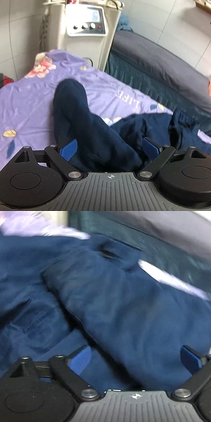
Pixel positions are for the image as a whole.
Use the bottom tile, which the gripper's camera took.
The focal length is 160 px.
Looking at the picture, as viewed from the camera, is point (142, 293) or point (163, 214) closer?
point (142, 293)

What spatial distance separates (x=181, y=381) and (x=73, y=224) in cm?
149.7

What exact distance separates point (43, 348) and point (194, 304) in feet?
0.99

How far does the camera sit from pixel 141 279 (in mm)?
325

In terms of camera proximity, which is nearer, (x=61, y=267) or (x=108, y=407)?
(x=108, y=407)

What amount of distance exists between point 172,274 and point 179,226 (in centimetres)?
29.3

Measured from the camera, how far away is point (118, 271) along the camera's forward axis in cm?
33.0

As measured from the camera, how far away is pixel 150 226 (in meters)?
0.79

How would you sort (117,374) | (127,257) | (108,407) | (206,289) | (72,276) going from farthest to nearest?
(206,289), (127,257), (72,276), (117,374), (108,407)

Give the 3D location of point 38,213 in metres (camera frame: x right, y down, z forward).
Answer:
(-0.327, -0.451, 0.564)

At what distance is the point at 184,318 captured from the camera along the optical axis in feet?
0.92

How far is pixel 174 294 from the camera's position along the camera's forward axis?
1.002 ft

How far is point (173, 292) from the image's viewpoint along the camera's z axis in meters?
0.31

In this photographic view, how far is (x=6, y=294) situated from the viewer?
0.909 ft

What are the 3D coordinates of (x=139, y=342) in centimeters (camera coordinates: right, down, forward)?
(5.5, 4.3, 25.4)

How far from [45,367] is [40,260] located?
0.30m

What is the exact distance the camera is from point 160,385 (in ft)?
0.70

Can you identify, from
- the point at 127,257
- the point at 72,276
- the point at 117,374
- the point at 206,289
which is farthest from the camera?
the point at 206,289

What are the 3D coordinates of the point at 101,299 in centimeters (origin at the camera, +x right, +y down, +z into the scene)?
(-0.7, -3.1, 28.7)

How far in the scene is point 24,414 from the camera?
0.148ft

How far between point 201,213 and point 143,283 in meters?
1.32

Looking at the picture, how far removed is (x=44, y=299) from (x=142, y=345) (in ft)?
0.65

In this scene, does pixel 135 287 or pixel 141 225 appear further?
pixel 141 225
